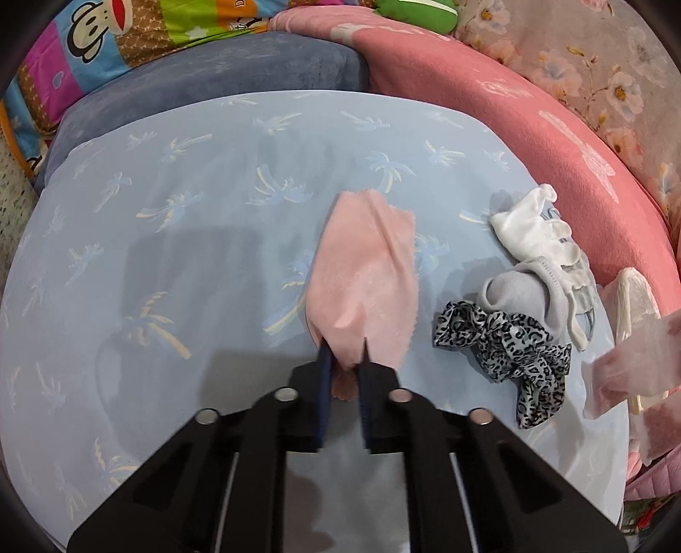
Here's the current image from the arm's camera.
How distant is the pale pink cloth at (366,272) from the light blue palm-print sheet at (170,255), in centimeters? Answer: ~12.0 centimeters.
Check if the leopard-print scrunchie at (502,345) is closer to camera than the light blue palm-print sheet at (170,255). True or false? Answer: True.
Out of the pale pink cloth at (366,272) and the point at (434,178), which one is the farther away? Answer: The point at (434,178).
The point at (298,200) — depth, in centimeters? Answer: ~16.9 centimeters.
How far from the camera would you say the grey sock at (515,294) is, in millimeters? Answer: ~117 millimeters.
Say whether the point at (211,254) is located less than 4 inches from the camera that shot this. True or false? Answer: False.
